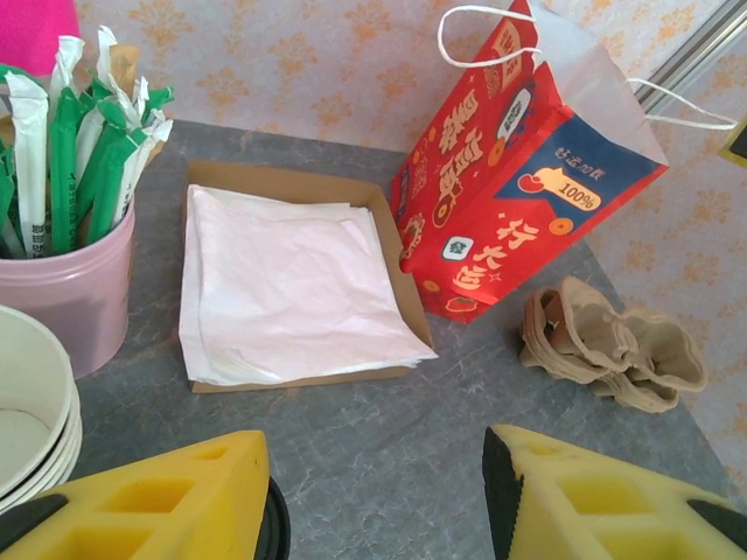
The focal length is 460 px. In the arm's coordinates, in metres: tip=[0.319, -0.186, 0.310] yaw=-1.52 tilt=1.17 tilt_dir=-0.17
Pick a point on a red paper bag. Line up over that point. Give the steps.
Red paper bag: at (540, 145)
Spot straight below the gripper: below the picture
Offset right in the picture ≈ 0.168 m
Offset up in the picture ≈ 0.269 m
Picture right, in the arm's axes = (cos(yaw), sin(yaw)) = (cos(-1.52), sin(-1.52)) = (0.051, -0.999)
Picture up, in the arm's axes = (-sin(yaw), cos(yaw)) = (0.999, 0.051)
Move = offset right * picture right + offset up * picture up = 0.168 * (0.051, -0.999) + 0.269 * (0.999, 0.051) = (0.277, -0.154) m
Goal = tip + move = (0.319, -0.186) + (0.277, -0.154) = (0.596, -0.340) m
Length of the move = sqrt(0.277^2 + (-0.154)^2) = 0.317 m
Lined up already (within 0.02 m)? 0.317 >= 0.02, so no
